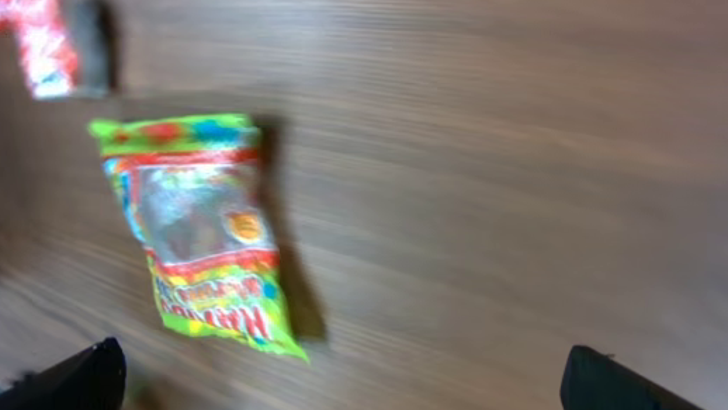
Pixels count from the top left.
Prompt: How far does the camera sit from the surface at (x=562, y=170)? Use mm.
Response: I'd say 221 millimeters.

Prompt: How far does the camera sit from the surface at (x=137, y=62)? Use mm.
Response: I'd say 298 millimeters.

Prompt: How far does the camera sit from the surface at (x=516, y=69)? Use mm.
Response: I'd say 214 millimeters.

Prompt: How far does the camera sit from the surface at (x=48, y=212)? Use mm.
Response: I'd say 393 millimeters.

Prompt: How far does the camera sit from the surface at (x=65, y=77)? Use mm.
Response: I'd say 288 millimeters.

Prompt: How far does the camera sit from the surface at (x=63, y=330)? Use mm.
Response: I'd say 449 millimeters.

